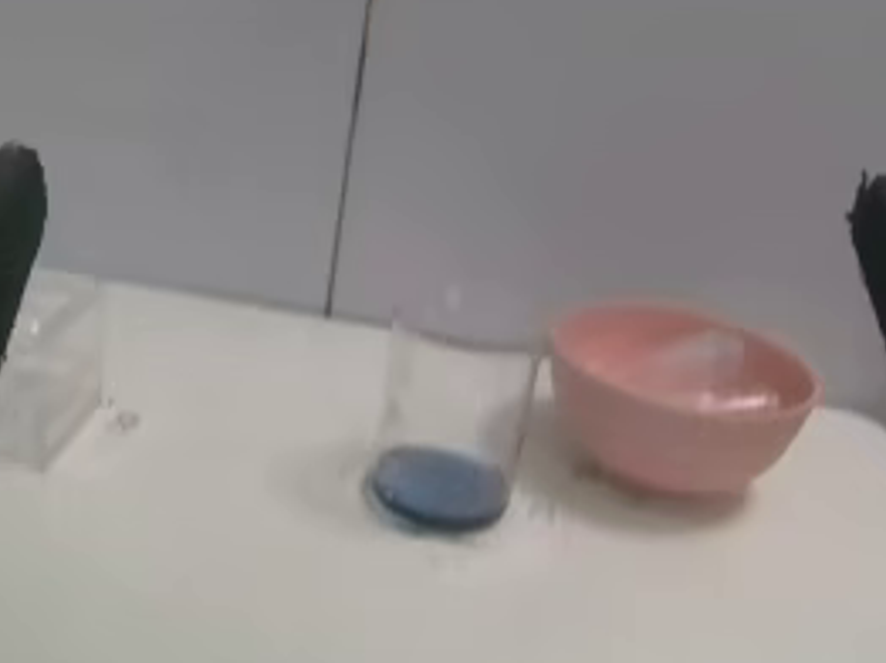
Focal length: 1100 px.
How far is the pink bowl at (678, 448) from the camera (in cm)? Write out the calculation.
True size: about 12.7 cm
Opposite edges: (553, 360), (790, 440)
Size in the image = sqrt((790 - 553)^2 + (440 - 360)^2) = 250 px
Distance = focal length * true size / size in the image = 1100 * 12.7 / 250 = 55.9 cm
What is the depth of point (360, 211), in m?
0.765
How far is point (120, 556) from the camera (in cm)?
50.2
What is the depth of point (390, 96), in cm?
73.5
